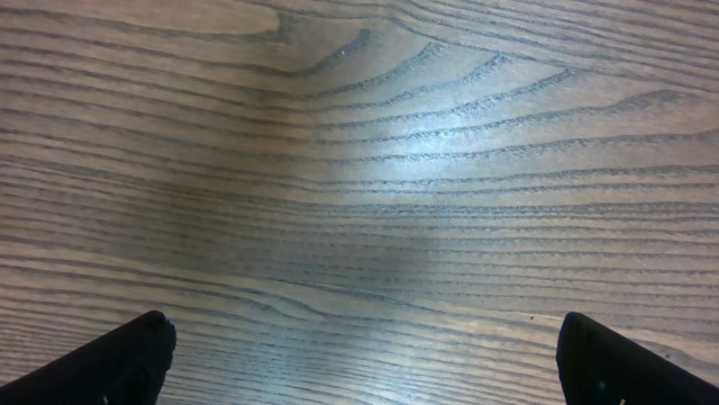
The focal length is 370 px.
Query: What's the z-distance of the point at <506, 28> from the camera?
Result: roughly 16.0 centimeters
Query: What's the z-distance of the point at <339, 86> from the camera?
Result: roughly 16.1 centimeters
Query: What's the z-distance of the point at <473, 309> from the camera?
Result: roughly 18.0 centimeters
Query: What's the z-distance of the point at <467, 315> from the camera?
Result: roughly 18.1 centimeters
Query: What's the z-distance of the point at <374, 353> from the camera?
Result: roughly 18.2 centimeters
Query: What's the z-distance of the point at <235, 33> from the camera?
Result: roughly 15.6 centimeters
